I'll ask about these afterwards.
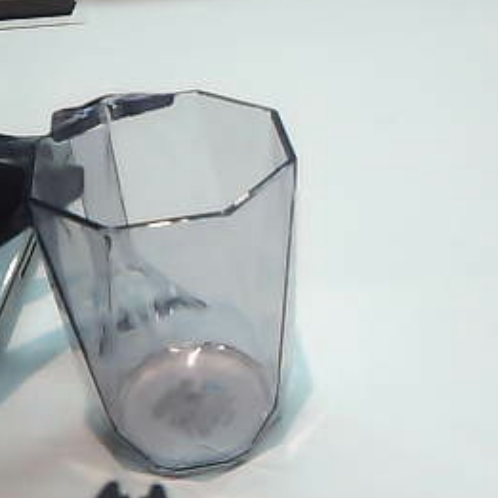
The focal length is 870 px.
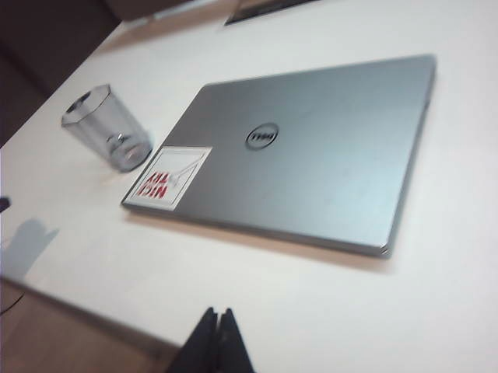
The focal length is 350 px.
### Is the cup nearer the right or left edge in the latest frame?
left

